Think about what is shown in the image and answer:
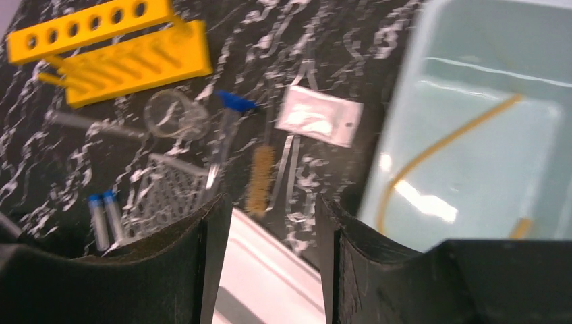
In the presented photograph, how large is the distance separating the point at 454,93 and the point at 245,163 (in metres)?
0.28

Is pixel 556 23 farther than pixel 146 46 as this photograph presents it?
No

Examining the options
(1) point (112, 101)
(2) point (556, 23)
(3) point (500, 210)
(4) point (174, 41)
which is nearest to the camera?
(2) point (556, 23)

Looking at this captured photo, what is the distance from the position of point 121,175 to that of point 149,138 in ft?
0.24

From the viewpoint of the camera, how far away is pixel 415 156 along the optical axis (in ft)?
1.16

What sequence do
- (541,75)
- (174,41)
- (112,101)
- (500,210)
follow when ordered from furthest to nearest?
1. (112,101)
2. (174,41)
3. (500,210)
4. (541,75)

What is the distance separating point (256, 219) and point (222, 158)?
0.318ft

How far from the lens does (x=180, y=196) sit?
0.42 metres

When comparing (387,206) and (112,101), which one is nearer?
(387,206)

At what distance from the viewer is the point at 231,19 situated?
41.5cm

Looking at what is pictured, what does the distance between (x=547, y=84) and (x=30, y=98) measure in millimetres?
720

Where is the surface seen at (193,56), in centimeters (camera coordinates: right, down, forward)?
(-13.0, -15.2, 40.8)

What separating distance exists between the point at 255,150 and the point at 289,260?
15.1cm

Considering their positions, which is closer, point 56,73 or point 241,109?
point 241,109

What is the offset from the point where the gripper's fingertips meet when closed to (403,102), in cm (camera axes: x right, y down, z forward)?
(9.8, -6.5, 7.5)

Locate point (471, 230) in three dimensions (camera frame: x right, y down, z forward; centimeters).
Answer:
(21.5, 7.6, 33.8)

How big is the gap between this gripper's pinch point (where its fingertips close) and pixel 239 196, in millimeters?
260

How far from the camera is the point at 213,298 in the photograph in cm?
11.2

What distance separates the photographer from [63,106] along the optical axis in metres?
0.47

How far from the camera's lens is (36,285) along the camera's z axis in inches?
1.44

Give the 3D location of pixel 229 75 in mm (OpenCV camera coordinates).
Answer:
(-81, -126, 412)

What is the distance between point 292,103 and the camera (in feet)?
1.24

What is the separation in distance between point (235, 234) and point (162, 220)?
11.8cm

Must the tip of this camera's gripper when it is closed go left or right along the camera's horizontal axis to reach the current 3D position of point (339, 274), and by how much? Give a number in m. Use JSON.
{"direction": "right", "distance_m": 0.023}

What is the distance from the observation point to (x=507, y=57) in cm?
27.9

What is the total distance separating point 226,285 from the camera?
38.4 centimetres

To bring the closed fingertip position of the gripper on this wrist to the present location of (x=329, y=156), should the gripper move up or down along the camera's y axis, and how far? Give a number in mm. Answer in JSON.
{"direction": "up", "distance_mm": 29}
